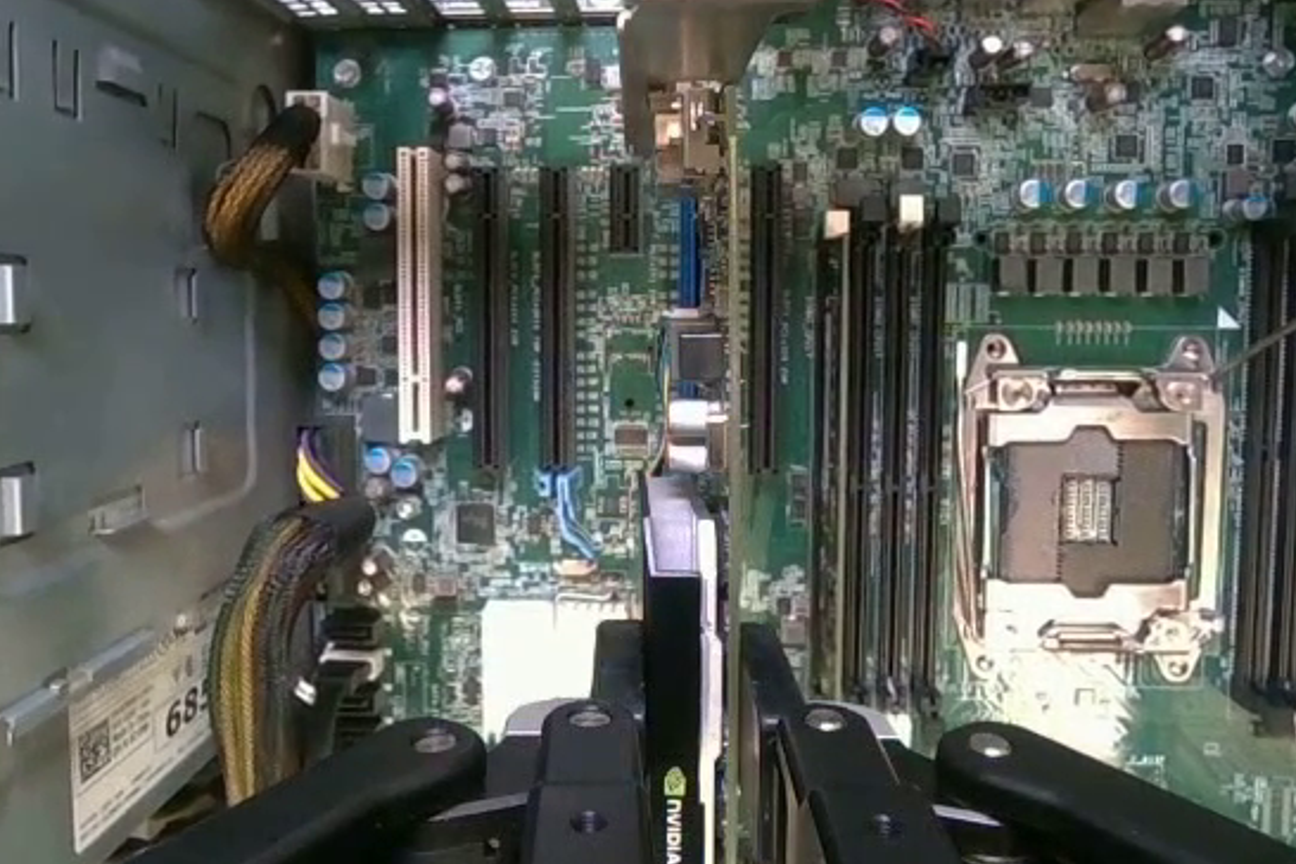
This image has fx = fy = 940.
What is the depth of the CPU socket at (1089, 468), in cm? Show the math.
Physical size: about 8.3 cm
Endpoints: (1088, 650), (1091, 368)
Size in pixels = sqrt((1091 - 1088)^2 + (650 - 368)^2) = 282 px
Depth = focal length * physical size / size in pixels = 940 * 8.3 / 282 = 27.7 cm
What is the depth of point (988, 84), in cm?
26.0
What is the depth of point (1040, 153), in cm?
26.8
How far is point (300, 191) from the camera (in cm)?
27.3
